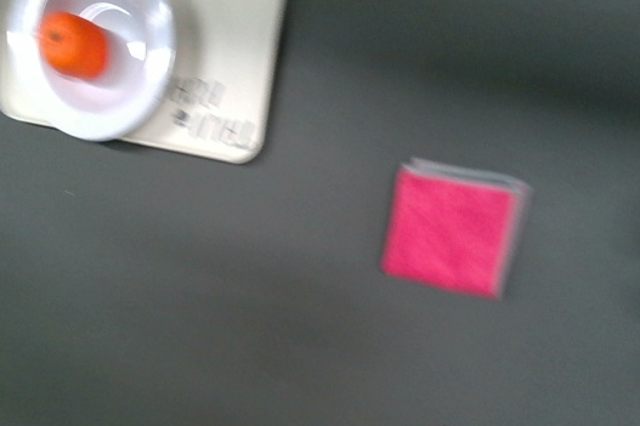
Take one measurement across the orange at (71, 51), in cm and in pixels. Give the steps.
Physical size ≈ 6.3 cm
Edges: (64, 73), (82, 19)
Size in the image = √((82 - 64)² + (73 - 19)²) = 57 px
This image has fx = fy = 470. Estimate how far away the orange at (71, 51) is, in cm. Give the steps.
Depth = focal length × physical size / size in the image = 470 × 6.3 / 57 = 51.9 cm
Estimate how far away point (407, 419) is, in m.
0.549
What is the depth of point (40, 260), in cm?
65.5
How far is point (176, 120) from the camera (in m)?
0.556
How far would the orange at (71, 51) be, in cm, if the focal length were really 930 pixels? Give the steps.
Depth = focal length × physical size / size in the image = 930 × 6.3 / 57 = 102.8 cm
